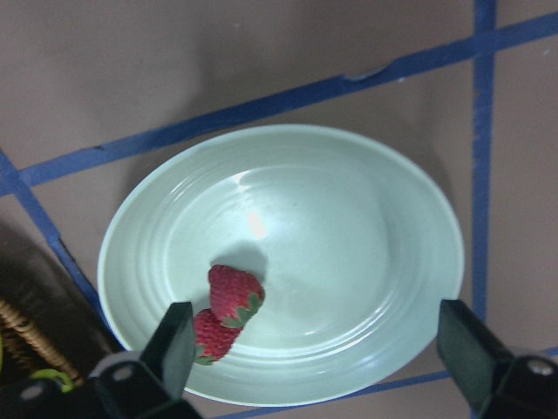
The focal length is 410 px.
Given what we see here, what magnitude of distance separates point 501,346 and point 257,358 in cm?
18.5

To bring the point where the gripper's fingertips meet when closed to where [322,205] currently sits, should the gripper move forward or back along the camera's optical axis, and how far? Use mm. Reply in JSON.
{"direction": "forward", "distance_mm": 66}

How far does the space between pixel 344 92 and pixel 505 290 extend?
0.596 ft

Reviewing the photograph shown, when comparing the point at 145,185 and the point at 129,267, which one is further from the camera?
the point at 129,267

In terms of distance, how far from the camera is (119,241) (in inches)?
8.64

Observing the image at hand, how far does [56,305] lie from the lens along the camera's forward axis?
9.77 inches

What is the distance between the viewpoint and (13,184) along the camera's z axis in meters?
0.209

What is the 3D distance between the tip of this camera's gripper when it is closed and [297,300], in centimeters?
9.1

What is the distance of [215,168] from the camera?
20.6 centimetres

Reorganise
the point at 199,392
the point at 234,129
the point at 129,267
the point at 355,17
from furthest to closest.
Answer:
the point at 199,392 → the point at 129,267 → the point at 234,129 → the point at 355,17

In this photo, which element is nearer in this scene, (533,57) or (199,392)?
(533,57)

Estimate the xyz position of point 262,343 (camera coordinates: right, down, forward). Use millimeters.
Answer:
(-15, 87, 263)

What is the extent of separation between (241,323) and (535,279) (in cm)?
20.0

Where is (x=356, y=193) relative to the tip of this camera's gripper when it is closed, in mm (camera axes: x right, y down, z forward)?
(27, -47, 63)

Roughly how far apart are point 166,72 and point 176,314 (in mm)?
119

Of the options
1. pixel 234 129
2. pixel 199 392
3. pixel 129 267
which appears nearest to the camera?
pixel 234 129

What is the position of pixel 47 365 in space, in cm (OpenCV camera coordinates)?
(-14.6, 9.6, 24.8)

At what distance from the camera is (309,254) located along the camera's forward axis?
0.777ft

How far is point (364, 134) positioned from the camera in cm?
21.7

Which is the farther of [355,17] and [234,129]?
[234,129]

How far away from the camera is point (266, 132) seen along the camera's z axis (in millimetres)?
194

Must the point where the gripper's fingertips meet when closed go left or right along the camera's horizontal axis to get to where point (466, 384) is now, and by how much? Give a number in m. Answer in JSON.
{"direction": "right", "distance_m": 0.042}

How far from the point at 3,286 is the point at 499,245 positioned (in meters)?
0.302

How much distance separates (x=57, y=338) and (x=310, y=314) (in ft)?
0.535

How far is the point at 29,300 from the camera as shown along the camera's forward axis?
0.795 feet

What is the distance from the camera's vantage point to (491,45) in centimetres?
19.9

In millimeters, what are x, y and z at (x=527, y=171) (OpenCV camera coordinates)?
(139, -21, 235)
